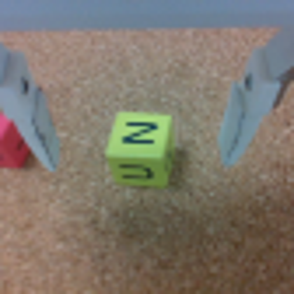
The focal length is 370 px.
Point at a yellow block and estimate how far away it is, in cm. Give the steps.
Position in the image: (141, 148)
Endpoints: (140, 113), (140, 183)
Size in the image = 183 - 113 = 70 px
True size ≈ 4.3 cm
Distance from the camera = focal length · true size / size in the image = 370 · 4.3 / 70 = 22.7 cm
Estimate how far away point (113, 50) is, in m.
0.322
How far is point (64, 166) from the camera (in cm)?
25.3
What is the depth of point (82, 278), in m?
0.206
